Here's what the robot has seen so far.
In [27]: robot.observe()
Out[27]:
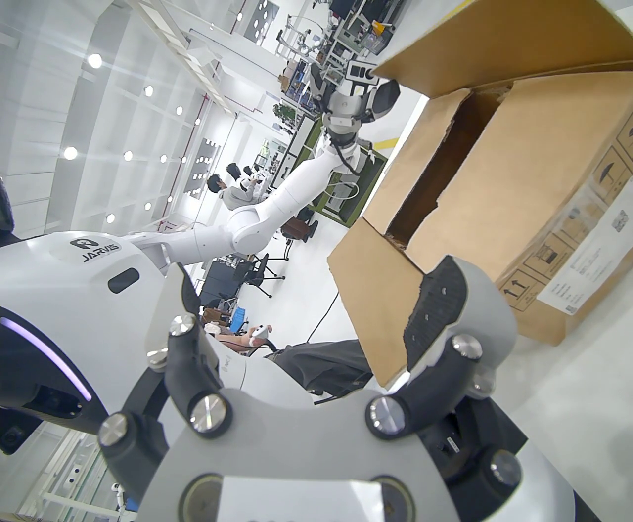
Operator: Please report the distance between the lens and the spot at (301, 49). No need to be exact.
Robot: ~17 ft
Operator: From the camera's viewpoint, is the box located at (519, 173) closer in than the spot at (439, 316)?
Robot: No
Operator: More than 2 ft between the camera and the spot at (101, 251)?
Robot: No
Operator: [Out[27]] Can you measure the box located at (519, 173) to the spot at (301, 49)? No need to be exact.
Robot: ~23 ft
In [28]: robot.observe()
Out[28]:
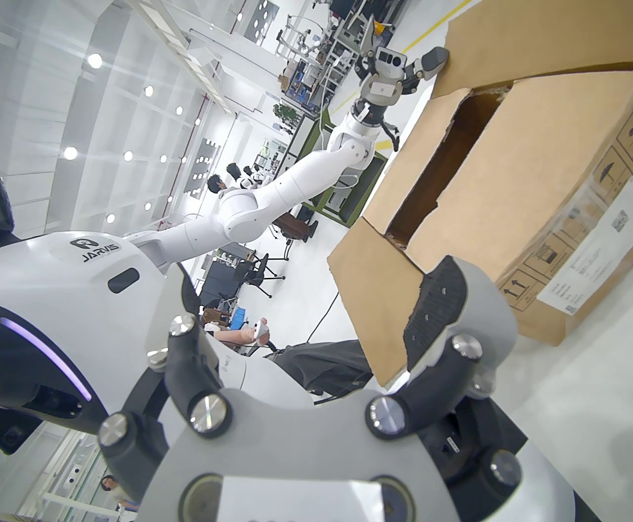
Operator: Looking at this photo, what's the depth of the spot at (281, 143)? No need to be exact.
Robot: ~19 ft
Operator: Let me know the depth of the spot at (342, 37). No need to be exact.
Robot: ~15 ft
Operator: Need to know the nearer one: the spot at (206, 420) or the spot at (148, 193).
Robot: The spot at (206, 420)
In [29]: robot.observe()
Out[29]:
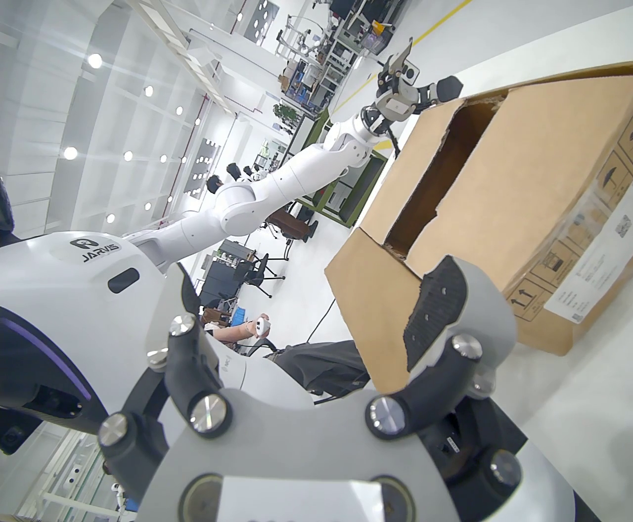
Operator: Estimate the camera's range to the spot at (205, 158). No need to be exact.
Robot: ~21 ft
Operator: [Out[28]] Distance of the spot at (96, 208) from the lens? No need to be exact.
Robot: ~15 ft
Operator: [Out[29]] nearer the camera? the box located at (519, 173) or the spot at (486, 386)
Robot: The spot at (486, 386)
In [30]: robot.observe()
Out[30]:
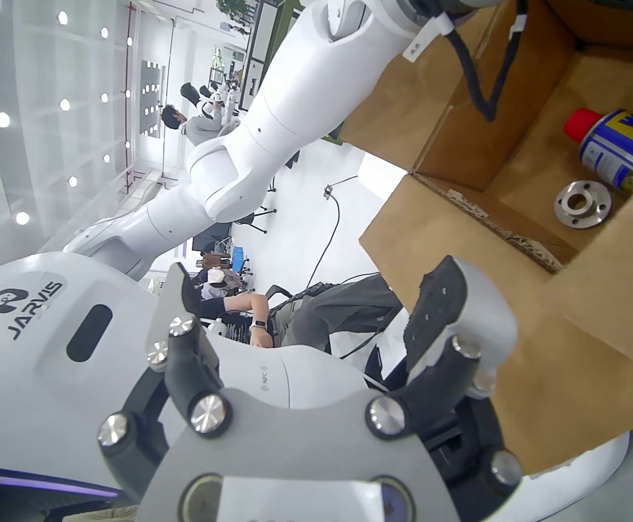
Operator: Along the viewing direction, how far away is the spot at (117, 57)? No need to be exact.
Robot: ~15 ft
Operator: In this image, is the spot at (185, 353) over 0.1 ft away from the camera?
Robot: Yes
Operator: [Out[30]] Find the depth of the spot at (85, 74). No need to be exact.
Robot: ~13 ft
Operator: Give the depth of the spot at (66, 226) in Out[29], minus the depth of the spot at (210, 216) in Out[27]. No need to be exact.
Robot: -7 ft
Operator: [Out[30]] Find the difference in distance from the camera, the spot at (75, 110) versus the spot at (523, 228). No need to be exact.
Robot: ~13 ft
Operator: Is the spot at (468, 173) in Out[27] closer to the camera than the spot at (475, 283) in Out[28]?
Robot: No
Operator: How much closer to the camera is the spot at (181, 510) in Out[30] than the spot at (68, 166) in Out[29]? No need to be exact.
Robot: 12 ft
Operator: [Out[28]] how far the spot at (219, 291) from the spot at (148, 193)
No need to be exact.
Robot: ~11 ft
